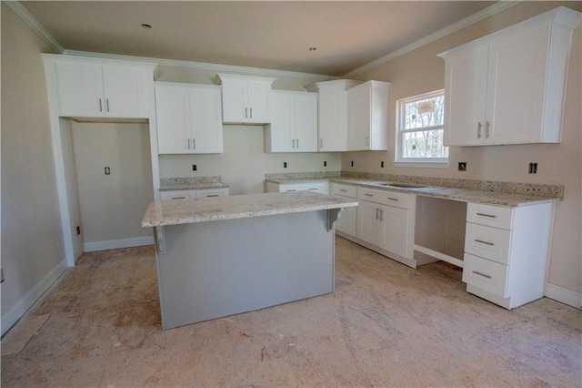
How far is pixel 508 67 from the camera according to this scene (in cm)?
251

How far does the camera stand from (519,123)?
8.09 feet

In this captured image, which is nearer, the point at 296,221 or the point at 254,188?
the point at 296,221

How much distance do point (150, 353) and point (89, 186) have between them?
2.98 m

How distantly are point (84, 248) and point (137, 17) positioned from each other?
9.98 ft

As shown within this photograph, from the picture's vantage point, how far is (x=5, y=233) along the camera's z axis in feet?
7.55

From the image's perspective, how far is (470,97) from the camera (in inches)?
111

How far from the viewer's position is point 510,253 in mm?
2363

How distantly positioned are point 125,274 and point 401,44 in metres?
4.29

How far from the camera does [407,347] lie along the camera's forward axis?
6.50ft

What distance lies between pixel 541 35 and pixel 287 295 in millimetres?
2899

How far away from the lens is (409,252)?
3.35 m

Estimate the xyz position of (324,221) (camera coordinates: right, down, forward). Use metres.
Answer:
(0.30, 0.25, 2.67)

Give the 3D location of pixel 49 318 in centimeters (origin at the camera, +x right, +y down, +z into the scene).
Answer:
(-196, 101, 241)

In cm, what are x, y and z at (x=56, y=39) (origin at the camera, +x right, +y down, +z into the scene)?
(-270, -178, 342)

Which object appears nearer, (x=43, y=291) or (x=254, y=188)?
(x=43, y=291)

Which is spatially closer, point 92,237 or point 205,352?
point 205,352

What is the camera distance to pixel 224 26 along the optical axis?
3.18m

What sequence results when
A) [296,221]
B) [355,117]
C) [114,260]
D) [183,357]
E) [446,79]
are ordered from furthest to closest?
1. [355,117]
2. [114,260]
3. [446,79]
4. [296,221]
5. [183,357]

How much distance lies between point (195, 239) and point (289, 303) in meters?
0.99

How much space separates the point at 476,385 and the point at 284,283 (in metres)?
1.46

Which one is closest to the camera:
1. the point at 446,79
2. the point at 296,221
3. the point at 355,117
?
the point at 296,221

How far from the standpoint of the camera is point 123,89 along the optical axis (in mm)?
3625
